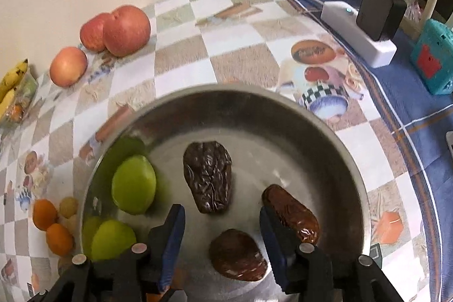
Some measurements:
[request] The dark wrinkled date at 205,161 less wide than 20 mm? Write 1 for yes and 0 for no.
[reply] 0
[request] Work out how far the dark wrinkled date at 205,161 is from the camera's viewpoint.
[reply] Approximately 144 mm.
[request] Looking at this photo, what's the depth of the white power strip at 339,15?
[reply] Approximately 188 mm.
